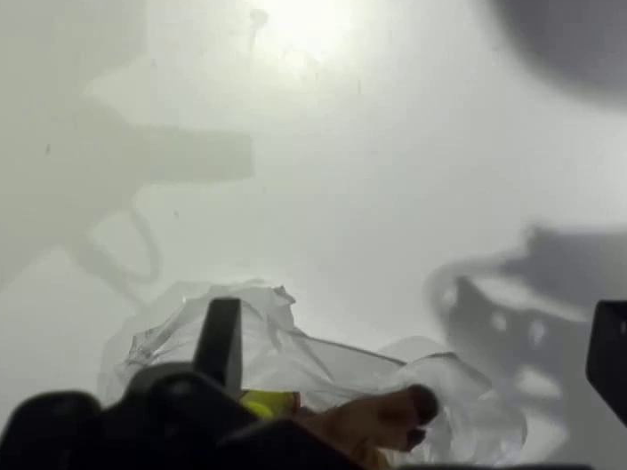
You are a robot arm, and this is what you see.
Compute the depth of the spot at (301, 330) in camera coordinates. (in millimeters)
525 millimeters
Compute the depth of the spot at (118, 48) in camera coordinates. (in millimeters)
507 millimeters
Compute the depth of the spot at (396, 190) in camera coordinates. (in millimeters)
493 millimeters
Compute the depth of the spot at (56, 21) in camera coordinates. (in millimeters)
511 millimeters
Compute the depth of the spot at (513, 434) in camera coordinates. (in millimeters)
495 millimeters
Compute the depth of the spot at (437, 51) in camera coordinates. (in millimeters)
468 millimeters
